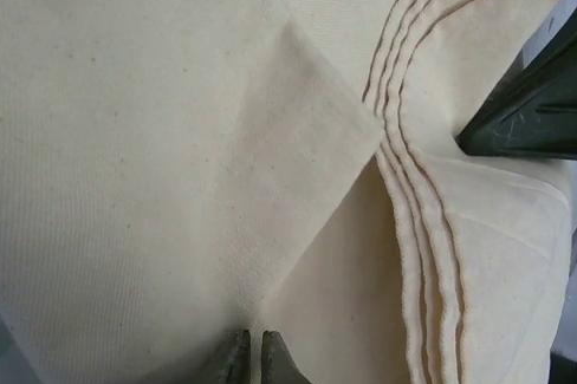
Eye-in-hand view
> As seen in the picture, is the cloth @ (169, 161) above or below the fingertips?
above
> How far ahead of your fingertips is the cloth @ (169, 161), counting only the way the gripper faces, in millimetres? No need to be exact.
about 19mm
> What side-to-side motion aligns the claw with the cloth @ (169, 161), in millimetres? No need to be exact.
left by 21mm
